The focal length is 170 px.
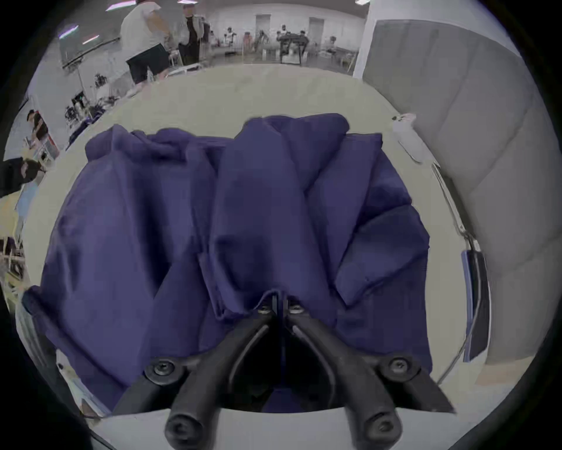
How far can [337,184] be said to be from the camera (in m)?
0.12

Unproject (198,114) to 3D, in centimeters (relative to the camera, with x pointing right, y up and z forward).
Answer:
(-14.7, 19.9, 23.1)

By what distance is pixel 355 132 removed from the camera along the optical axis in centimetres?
22.7

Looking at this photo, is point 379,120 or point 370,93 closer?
point 379,120

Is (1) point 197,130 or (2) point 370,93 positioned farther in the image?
(2) point 370,93

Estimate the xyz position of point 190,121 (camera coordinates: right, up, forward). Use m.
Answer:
(-0.152, 0.177, 0.219)

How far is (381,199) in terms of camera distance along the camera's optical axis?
123mm

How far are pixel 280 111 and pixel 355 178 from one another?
20.6 cm

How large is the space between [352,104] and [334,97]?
0.153 feet

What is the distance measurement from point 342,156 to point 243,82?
41.3cm

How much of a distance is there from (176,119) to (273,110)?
178 mm

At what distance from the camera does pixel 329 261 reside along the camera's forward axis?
10.9 centimetres

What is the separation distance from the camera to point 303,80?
0.37 metres

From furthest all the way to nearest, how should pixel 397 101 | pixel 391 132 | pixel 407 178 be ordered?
1. pixel 397 101
2. pixel 391 132
3. pixel 407 178

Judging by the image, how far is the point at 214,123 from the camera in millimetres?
214

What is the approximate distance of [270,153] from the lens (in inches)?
4.46

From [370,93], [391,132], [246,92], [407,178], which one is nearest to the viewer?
[407,178]

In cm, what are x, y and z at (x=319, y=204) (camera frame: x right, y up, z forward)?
(2.7, 1.5, 11.5)

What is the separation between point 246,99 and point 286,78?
227 mm

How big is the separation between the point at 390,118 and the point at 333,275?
0.43 metres

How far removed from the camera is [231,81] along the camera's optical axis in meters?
0.33

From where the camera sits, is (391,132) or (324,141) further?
(391,132)

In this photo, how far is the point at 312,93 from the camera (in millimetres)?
304
